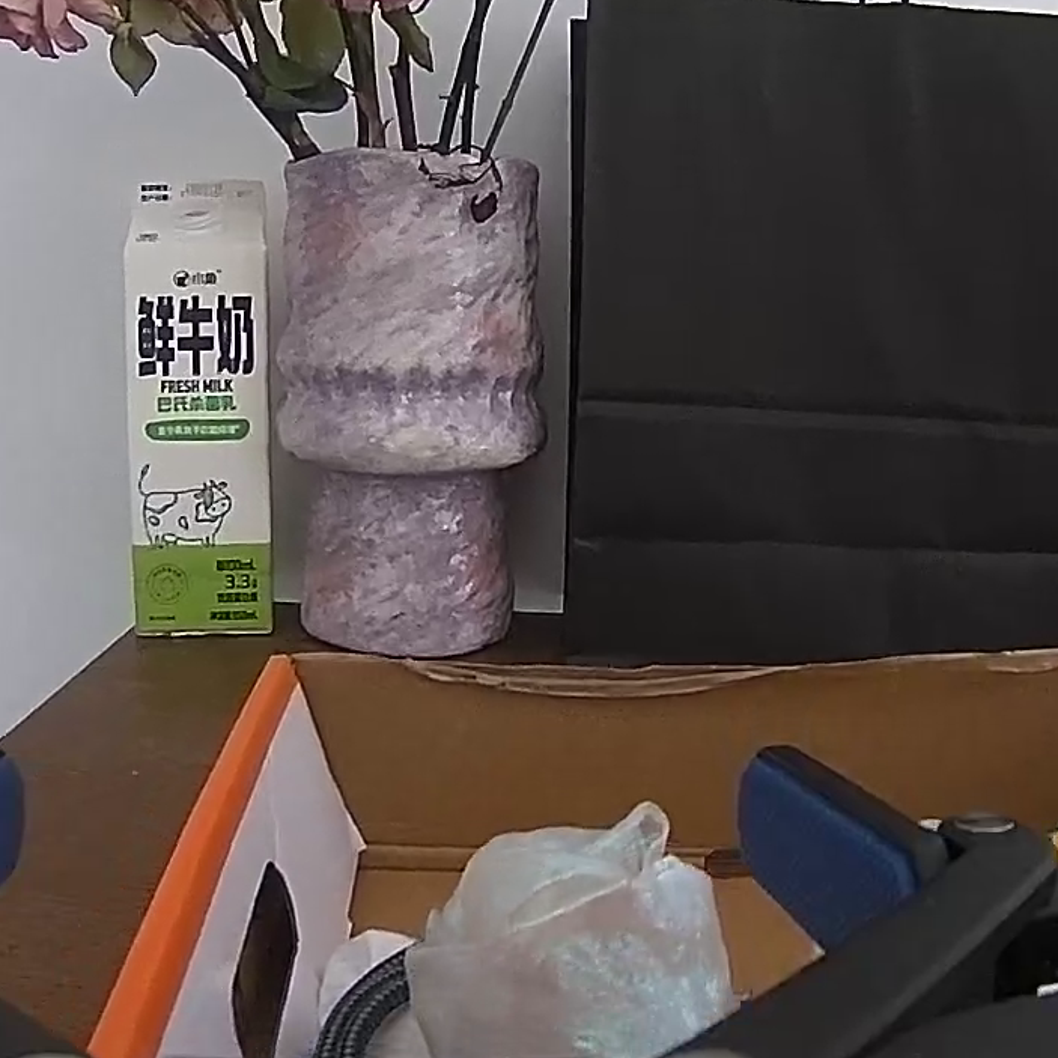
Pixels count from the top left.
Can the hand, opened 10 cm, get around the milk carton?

Yes

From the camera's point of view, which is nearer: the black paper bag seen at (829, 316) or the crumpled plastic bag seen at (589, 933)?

The crumpled plastic bag

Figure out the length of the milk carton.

23.3 cm

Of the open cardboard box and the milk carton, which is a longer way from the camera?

The milk carton

